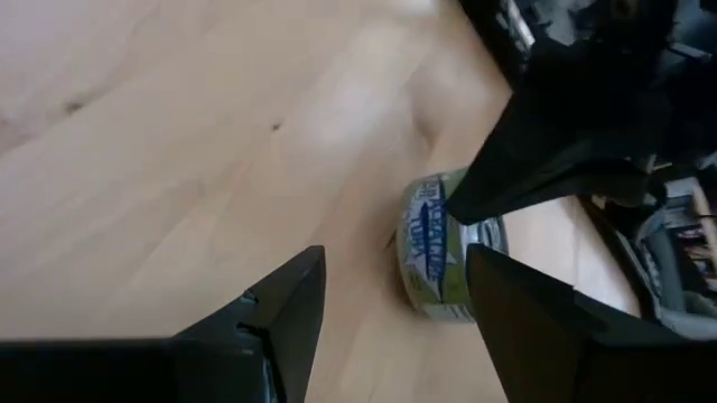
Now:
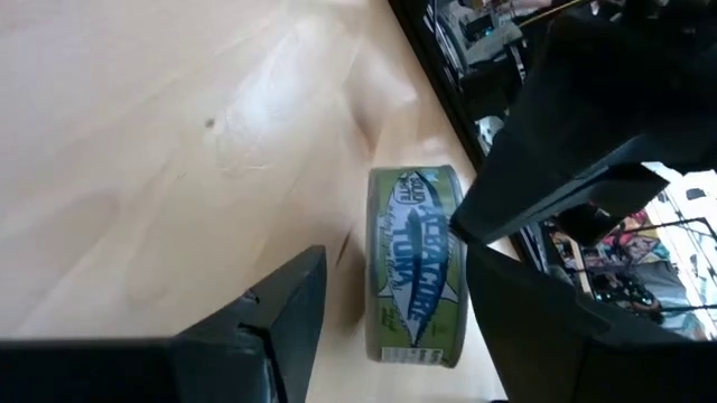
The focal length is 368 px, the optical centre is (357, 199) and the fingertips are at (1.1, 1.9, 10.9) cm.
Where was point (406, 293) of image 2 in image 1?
[422, 261]
